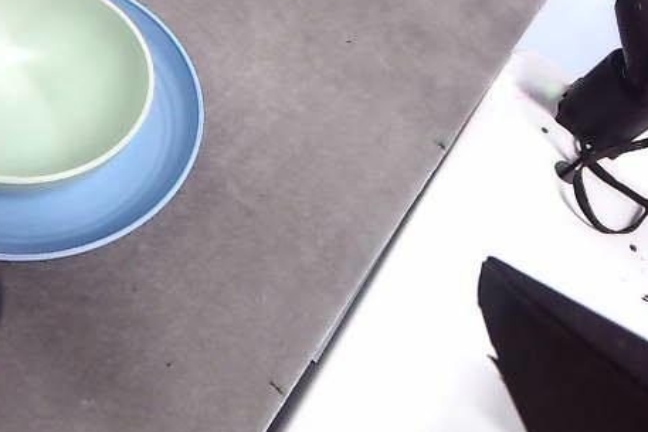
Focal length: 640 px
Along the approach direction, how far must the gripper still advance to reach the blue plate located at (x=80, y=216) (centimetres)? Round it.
22 centimeters
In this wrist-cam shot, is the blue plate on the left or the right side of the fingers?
Left
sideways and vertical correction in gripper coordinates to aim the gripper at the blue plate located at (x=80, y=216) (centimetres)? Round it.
Left: 9 centimeters and down: 11 centimeters
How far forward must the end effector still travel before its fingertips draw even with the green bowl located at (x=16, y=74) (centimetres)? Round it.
28 centimeters
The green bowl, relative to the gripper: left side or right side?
Left
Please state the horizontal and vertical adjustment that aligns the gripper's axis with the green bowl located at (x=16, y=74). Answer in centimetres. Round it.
Left: 14 centimeters and down: 4 centimeters
